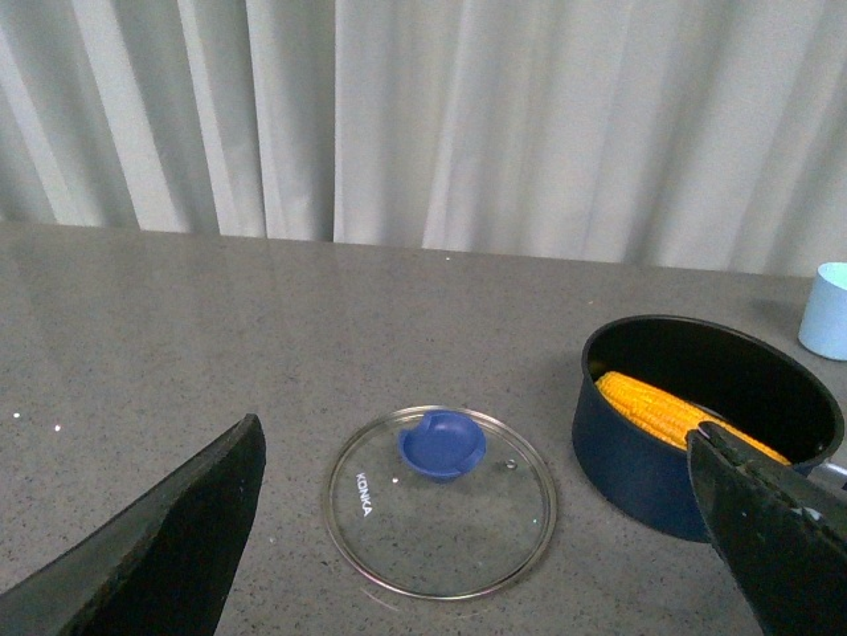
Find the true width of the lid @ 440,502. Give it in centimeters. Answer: 16.7 cm.
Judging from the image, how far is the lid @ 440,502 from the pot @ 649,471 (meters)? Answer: 0.144 m.
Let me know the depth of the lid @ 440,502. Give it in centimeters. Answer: 38.1 cm.
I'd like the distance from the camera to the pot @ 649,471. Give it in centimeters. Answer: 34.3 cm.
